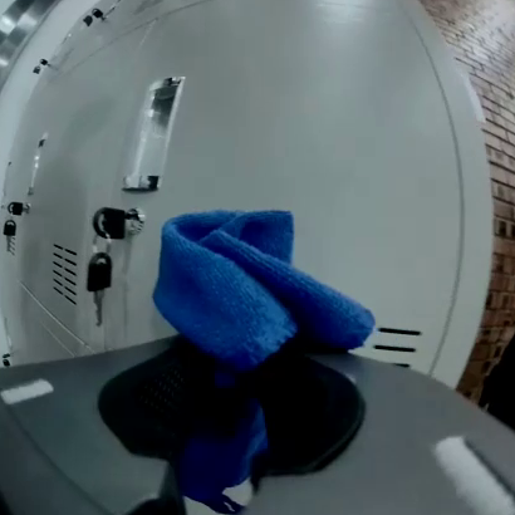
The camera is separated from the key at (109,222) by 11.4 centimeters.
